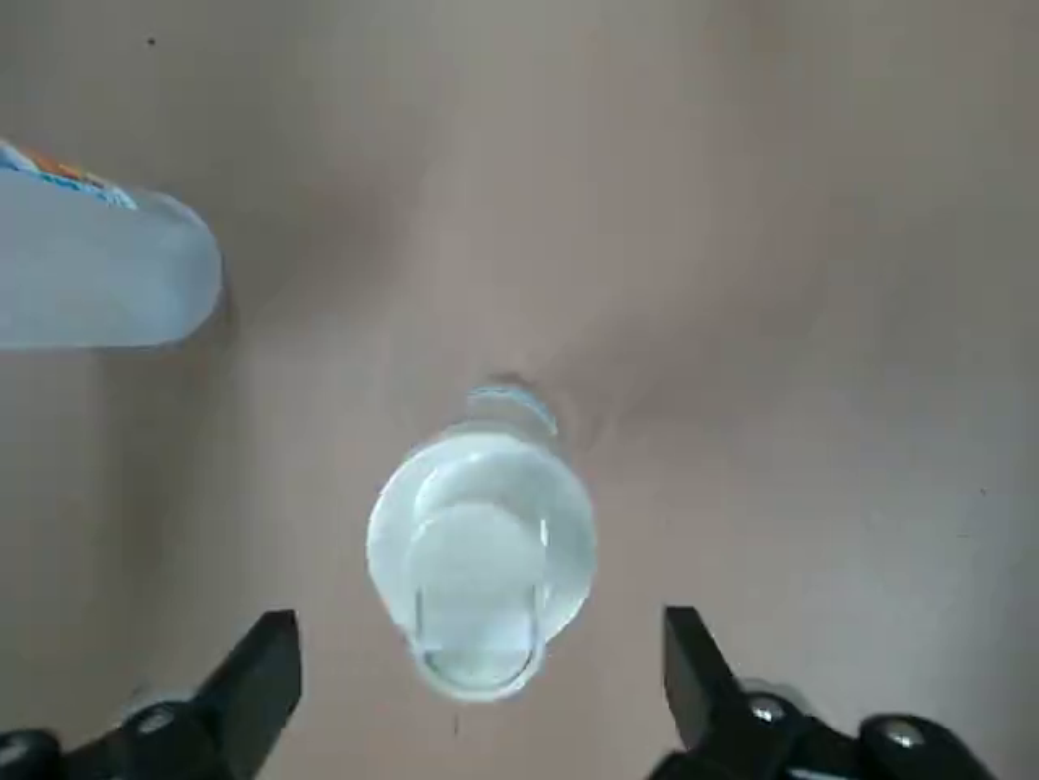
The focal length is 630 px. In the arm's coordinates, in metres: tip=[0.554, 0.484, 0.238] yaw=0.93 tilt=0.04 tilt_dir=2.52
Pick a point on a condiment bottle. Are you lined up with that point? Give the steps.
Condiment bottle: pixel (479, 553)
Going straight down, the gripper lands at: (488, 600)
Offset right in the image ≈ -0.003 m
Offset up in the image ≈ 0.012 m
Image right, in the arm's axes = (cos(yaw), sin(yaw)) = (cos(0.93), sin(0.93)) = (0.598, 0.802)
Image up, in the arm's axes = (-sin(yaw), cos(yaw)) = (-0.802, 0.598)
Move = offset right × image right + offset up × image up = -0.003 × (0.598, 0.802) + 0.012 × (-0.802, 0.598) = (-0.011, 0.005) m
Target = tip + move = (0.554, 0.484) + (-0.011, 0.005) = (0.543, 0.489) m
Length of the move = √((-0.011)² + 0.005²) = 0.012 m
Lined up (within 0.02 m)? 0.012 < 0.02, so yes
